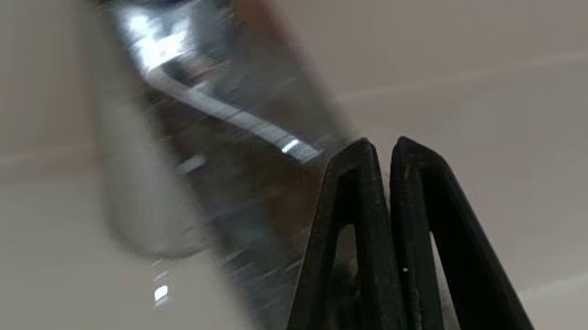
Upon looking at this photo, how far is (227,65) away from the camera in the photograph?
201 mm

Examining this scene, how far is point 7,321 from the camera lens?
267 mm

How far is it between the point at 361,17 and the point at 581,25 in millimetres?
114

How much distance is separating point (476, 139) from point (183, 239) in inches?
5.72

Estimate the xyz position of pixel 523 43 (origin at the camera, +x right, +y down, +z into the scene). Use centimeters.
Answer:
(11.1, -5.9, 35.3)

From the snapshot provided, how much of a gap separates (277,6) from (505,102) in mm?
128

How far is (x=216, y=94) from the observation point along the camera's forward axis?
195 millimetres

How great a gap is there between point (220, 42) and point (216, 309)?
116mm

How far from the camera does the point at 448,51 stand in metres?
0.347

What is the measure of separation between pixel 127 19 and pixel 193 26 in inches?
0.70

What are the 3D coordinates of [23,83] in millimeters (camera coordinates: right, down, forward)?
(-105, -31, 287)

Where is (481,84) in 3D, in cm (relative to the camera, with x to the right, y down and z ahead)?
(9.3, -4.0, 36.1)

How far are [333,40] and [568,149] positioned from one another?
0.399 ft

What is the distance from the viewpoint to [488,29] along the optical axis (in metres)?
0.342

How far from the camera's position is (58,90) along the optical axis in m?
0.295

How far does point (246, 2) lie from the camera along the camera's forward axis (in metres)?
0.214

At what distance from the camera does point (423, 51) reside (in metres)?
0.344

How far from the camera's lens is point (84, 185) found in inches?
12.15
